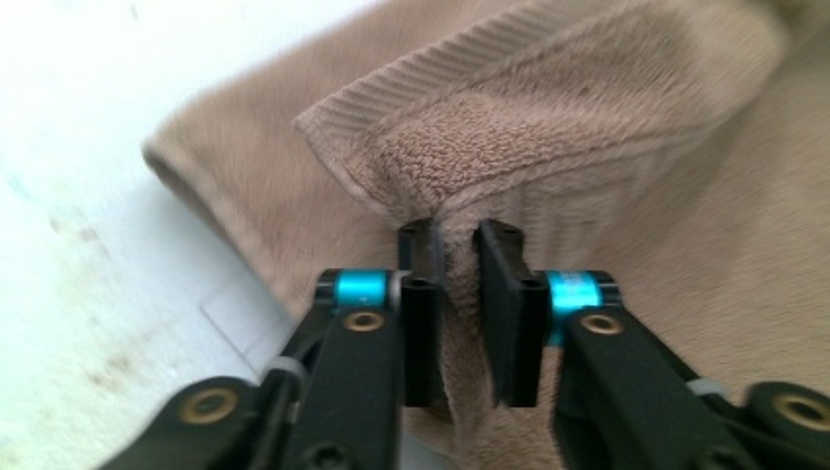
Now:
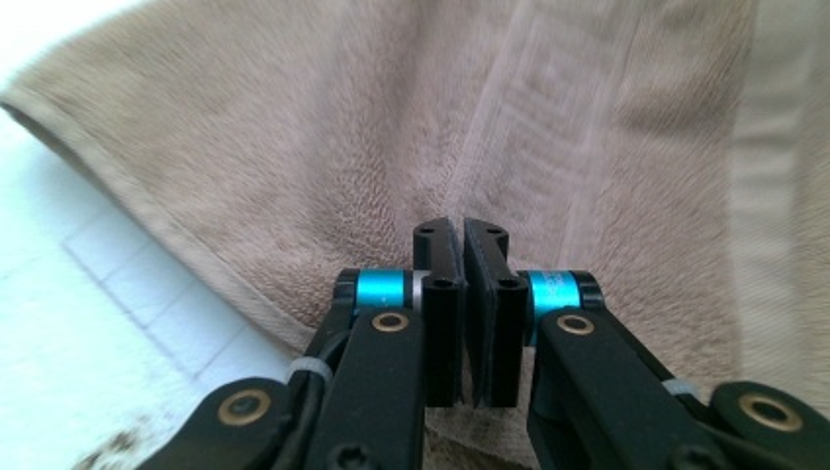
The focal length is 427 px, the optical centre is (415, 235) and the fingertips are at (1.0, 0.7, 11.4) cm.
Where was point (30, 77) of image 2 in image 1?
[172, 129]
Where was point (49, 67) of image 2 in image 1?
[188, 119]
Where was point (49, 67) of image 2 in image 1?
[188, 119]
